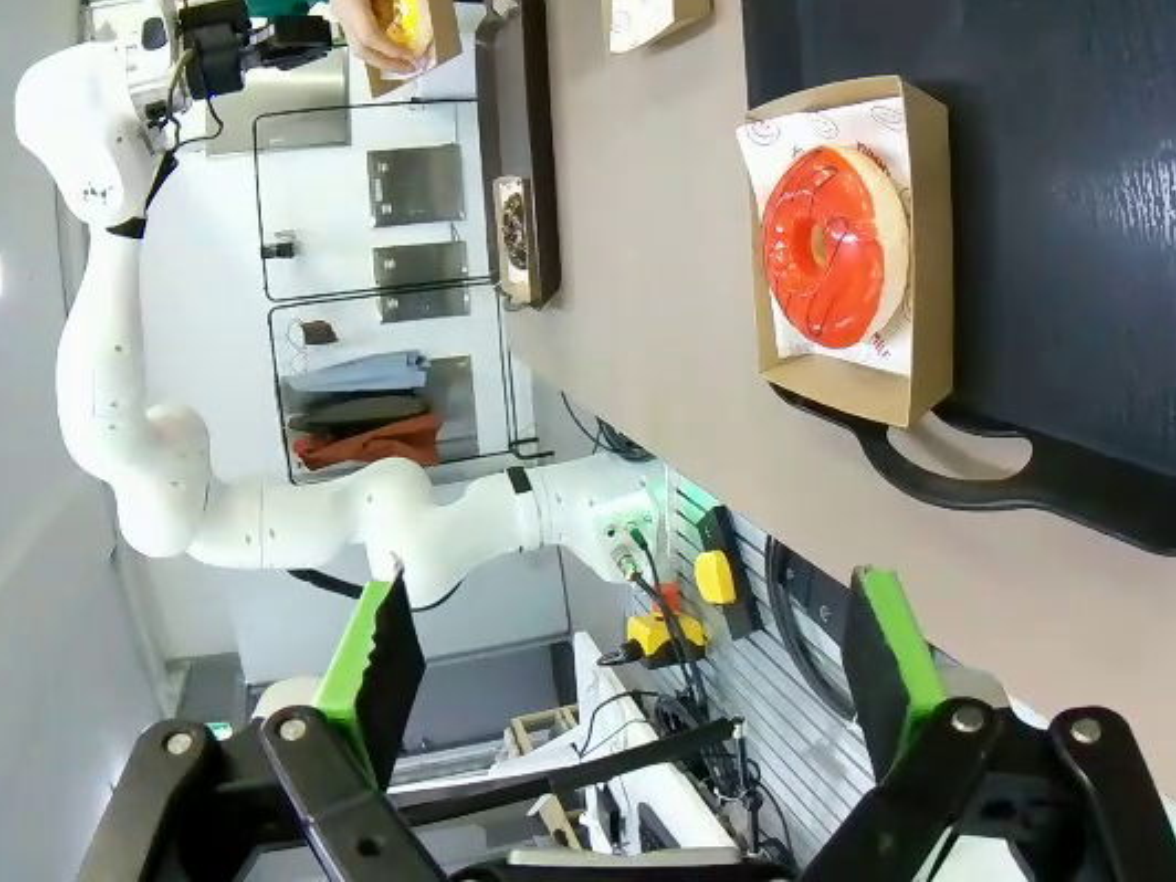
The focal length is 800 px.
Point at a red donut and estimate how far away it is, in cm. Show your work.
Position in the image: (834, 217)
Opposite edges: (835, 149), (835, 348)
Size in pixels = 348 - 149 = 199 px
Real size ≈ 9.1 cm
Depth = focal length × real size / size in pixels = 800 × 9.1 / 199 = 36.6 cm
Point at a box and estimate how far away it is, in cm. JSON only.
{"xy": [872, 394], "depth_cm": 35.2}
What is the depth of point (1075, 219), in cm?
25.7
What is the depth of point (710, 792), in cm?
95.0
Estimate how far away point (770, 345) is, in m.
0.428
